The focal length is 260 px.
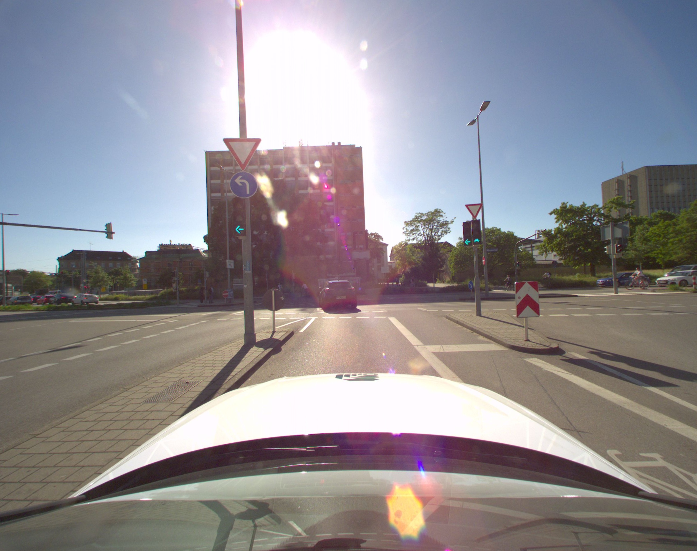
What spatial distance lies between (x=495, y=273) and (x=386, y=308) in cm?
4244

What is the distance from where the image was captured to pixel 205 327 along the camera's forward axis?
372 inches

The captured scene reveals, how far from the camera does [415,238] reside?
208 ft

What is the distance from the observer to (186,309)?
63.1ft

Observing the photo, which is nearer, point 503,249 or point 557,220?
point 503,249

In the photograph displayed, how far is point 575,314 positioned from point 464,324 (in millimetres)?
4449

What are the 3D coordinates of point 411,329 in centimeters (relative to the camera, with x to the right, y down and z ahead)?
(167, 156, 748)

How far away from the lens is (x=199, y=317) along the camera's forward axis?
1246 cm

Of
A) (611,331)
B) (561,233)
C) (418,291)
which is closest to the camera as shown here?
(611,331)

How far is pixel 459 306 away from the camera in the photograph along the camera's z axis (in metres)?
12.6

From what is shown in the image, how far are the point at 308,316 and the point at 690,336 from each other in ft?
35.2

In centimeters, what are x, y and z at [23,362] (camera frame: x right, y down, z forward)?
(-737, 195, 583)

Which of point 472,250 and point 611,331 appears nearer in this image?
point 611,331

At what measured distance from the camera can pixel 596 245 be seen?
34.2 m

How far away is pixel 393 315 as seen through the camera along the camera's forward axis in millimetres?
10294

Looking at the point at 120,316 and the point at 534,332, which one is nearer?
the point at 534,332

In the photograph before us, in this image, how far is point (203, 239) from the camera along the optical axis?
1695 inches

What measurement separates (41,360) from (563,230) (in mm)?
51818

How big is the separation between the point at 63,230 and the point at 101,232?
2083mm

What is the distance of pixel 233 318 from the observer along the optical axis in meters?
11.5

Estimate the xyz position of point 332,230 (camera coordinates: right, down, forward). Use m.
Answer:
(-5.86, -11.93, 71.96)

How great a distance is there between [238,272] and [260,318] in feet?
127

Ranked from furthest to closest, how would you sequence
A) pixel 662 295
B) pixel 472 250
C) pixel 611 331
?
pixel 472 250 > pixel 662 295 > pixel 611 331
